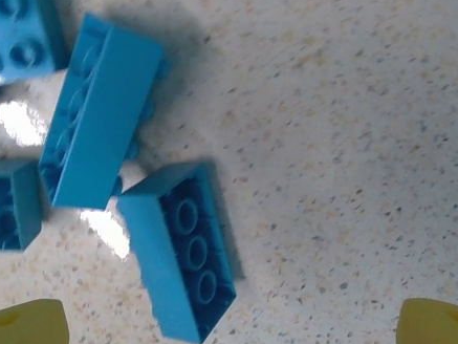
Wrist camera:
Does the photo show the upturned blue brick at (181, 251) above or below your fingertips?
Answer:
above
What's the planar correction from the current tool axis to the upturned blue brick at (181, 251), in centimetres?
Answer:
1.8 centimetres to the left; 2.5 centimetres down
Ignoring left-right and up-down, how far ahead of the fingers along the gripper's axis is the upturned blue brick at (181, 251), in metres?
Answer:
0.056 metres
